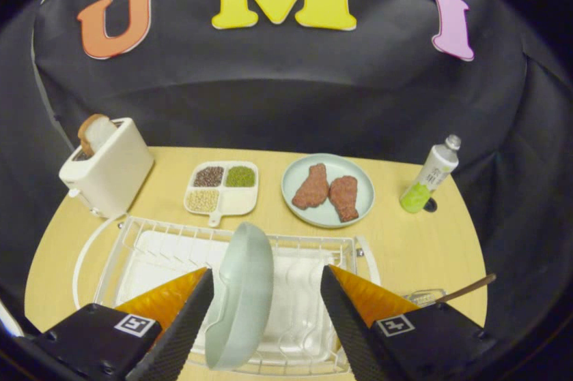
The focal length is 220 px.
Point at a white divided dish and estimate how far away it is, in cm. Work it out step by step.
Position in the image: (238, 197)
Edges: (184, 194), (257, 194)
Size in the image = 257 − 184 = 73 px
True size ≈ 16.8 cm
Depth = focal length × true size ÷ size in the image = 220 × 16.8 ÷ 73 = 50.6 cm
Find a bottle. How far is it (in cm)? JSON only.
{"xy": [441, 161], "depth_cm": 31.2}
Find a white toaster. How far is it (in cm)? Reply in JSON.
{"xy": [104, 177], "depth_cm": 36.1}
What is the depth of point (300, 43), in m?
0.436
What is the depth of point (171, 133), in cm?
68.8
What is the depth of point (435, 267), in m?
0.327
